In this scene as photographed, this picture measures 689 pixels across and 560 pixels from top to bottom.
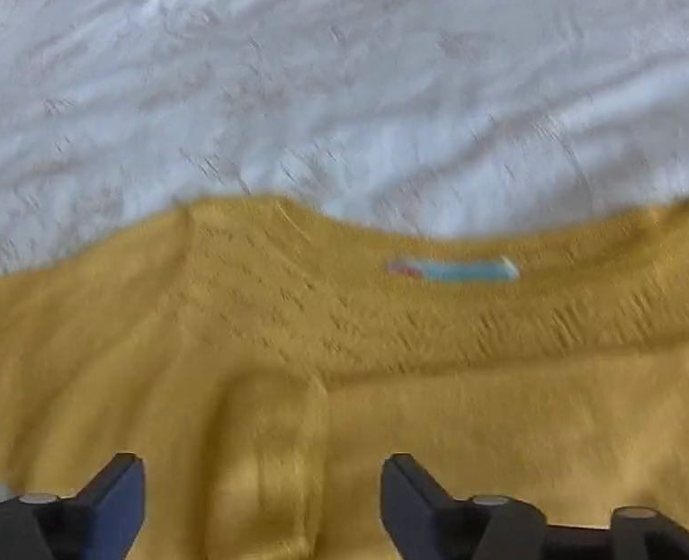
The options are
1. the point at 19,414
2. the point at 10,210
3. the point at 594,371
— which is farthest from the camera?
the point at 10,210

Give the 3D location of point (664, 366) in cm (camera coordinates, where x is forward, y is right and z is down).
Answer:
(23.0, 12.1, 3.1)

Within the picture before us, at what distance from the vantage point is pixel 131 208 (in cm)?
37.9

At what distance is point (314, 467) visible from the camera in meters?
0.248

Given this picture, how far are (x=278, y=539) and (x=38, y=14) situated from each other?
2.161 feet

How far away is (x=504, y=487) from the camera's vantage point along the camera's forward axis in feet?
0.726

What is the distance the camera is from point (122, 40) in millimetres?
523

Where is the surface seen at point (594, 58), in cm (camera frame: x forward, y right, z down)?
(34.2, 14.1, -12.3)

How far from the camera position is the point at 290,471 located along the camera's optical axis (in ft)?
0.819

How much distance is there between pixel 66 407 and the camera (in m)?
0.300

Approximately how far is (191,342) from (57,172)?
20.3 cm

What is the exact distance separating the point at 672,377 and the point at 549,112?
0.156 meters

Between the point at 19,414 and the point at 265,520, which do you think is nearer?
the point at 265,520

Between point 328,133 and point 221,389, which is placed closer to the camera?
point 221,389

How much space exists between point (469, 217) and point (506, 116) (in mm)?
67

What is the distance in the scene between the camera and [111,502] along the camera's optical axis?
0.109 metres

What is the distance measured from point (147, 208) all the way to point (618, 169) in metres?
0.255

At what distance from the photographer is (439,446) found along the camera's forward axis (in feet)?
0.785

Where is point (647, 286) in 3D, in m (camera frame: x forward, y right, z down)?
(0.254, 0.124, 0.001)

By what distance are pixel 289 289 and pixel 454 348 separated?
8.5 cm

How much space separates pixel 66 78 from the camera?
1.697 ft

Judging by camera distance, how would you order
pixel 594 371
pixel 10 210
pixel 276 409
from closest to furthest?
pixel 594 371, pixel 276 409, pixel 10 210

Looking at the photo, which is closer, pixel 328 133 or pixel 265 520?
pixel 265 520
